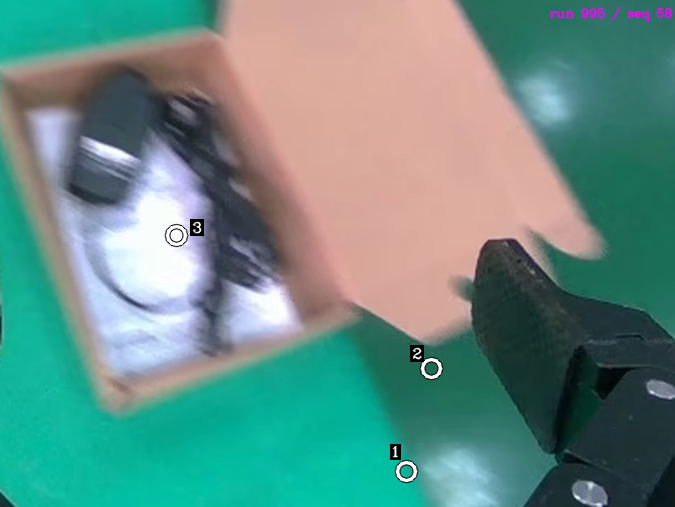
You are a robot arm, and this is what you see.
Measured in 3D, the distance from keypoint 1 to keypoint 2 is 3 inches.
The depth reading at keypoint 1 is 22 inches.
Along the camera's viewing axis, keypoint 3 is 21 inches out.
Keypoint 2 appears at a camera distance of 24 inches.
